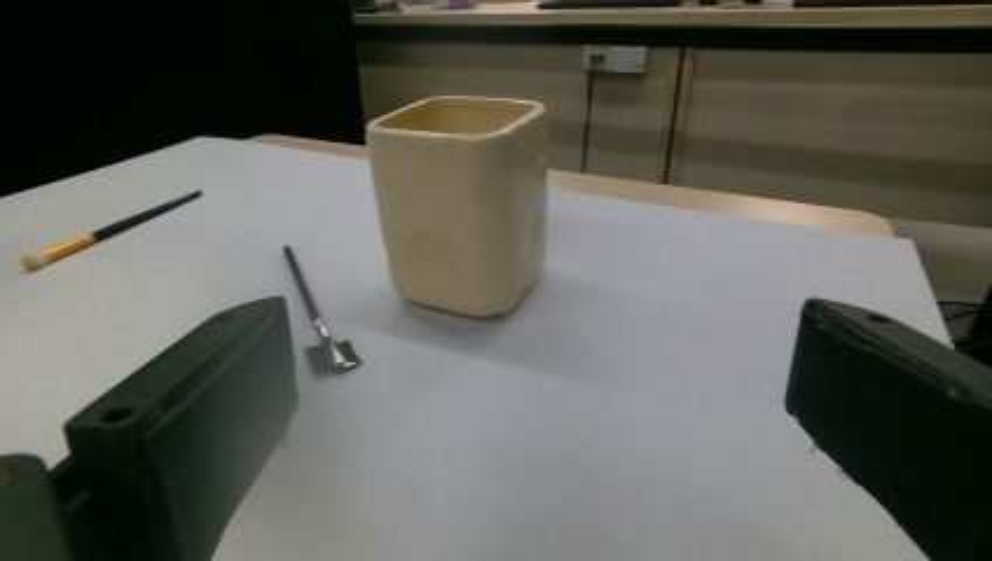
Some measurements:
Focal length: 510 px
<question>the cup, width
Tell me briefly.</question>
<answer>Roughly 9.6 cm.</answer>
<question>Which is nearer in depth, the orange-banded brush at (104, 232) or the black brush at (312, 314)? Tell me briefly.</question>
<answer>Should be the black brush.</answer>
